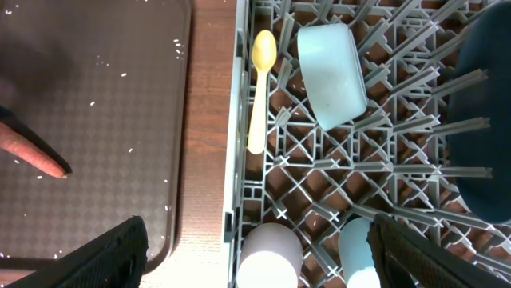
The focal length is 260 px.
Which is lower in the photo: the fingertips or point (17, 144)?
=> In the photo, the fingertips appear lower than point (17, 144).
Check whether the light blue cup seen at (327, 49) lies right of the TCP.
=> Yes
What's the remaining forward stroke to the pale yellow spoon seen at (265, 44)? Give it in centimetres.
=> 28.5 centimetres in the pointing direction.
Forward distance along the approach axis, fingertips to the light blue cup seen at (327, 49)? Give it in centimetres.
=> Something like 19.2 centimetres.
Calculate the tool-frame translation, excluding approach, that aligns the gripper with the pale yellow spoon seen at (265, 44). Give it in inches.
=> Move the gripper 0.6 inches to the right and 1.9 inches up.
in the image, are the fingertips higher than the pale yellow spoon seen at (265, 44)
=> No.
